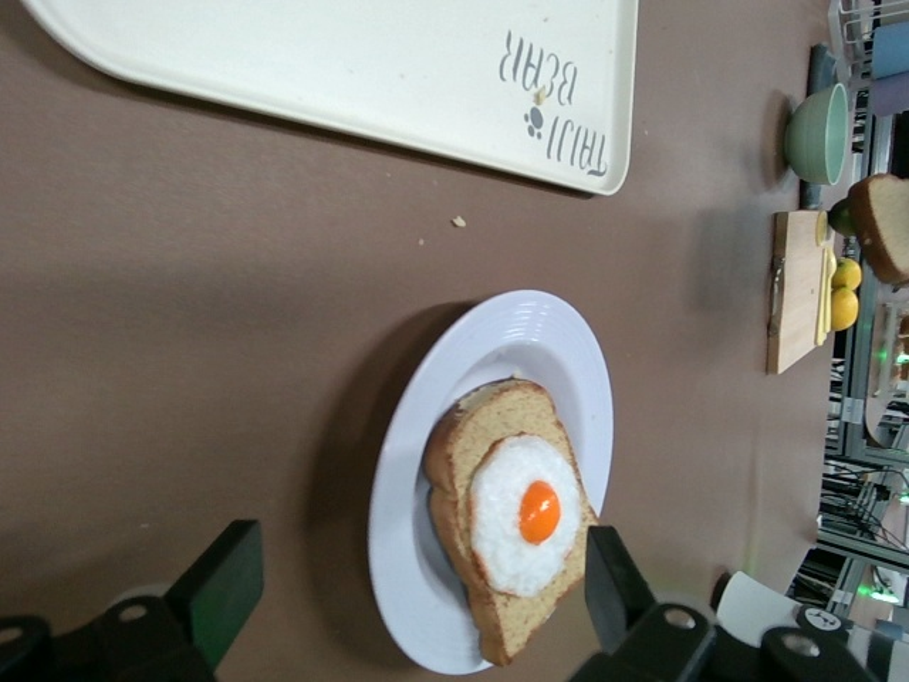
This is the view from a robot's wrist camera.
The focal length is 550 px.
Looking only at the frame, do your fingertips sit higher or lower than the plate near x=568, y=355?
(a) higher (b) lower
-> (b)
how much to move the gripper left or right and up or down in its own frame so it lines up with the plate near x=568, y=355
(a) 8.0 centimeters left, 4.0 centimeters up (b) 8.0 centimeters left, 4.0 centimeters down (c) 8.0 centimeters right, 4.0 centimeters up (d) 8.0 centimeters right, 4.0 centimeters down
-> (c)
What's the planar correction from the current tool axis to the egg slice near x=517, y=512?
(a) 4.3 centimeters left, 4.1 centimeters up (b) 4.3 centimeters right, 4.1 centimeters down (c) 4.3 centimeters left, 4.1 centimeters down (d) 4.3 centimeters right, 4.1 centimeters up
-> (b)
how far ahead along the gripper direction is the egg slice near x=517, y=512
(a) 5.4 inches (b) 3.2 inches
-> (a)
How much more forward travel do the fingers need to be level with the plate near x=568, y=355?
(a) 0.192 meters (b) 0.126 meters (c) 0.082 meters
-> (a)
